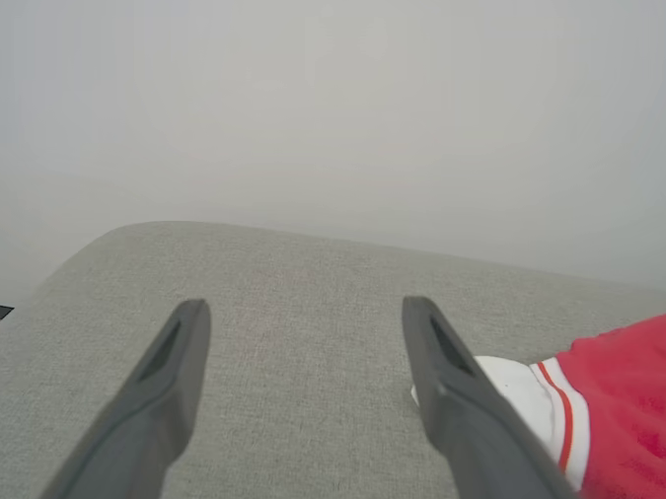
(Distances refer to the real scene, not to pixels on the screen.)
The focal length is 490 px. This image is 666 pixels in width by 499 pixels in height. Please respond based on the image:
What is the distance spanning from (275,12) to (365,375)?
0.418 metres

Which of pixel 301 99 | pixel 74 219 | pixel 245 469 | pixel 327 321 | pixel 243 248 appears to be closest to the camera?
pixel 245 469

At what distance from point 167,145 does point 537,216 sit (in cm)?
50.2

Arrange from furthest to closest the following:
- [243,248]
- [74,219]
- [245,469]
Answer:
[74,219]
[243,248]
[245,469]

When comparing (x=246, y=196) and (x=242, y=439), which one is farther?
(x=246, y=196)

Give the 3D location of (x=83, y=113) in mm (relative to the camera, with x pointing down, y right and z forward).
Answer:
(-179, -331, 620)

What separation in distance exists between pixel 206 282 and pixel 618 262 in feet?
1.904

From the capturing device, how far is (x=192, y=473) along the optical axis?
256 mm

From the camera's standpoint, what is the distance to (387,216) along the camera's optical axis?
2.180 ft

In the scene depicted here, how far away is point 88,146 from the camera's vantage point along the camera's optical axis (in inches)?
25.40

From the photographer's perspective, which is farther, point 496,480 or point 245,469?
point 245,469

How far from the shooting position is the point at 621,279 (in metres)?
0.704

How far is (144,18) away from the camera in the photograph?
548 mm

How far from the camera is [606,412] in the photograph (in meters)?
0.249

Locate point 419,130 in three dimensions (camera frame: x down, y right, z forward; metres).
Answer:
(-0.147, 0.106, 0.600)

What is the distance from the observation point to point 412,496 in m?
0.259

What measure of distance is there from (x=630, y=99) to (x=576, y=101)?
2.50 inches

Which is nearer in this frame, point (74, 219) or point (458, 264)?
point (458, 264)

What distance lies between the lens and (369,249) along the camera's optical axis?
0.480 meters

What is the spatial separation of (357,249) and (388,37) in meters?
0.252

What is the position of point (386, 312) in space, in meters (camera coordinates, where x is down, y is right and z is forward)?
(0.050, 0.041, 0.387)

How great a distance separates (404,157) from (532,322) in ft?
0.964

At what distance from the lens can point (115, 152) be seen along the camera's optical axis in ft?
2.119
